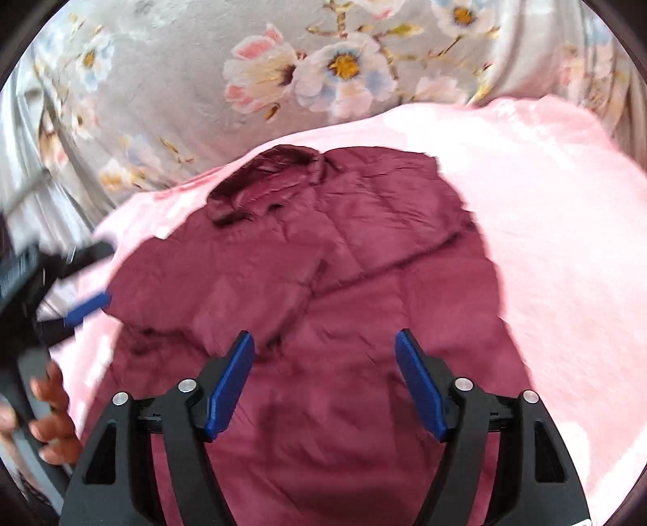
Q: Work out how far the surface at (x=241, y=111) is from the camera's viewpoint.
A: That's 45.2 centimetres.
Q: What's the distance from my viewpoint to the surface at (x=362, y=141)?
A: 43.3 centimetres, roughly.
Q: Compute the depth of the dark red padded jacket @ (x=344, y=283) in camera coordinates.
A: About 22.5 centimetres from the camera.
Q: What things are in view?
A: A padded garment on a soft pink cloth, a floral fabric behind it, black and blue gripper jaws, and a hand holding a similar black and blue device at the left.
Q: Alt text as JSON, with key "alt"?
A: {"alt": "A maroon padded jacket partly folded on a pink blanket, seen between two gripper jaws"}
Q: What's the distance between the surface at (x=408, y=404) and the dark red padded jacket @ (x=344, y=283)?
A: About 11.8 centimetres apart.
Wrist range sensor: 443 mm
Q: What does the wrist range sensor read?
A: 443 mm
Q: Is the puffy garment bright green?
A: No, it's dark red.
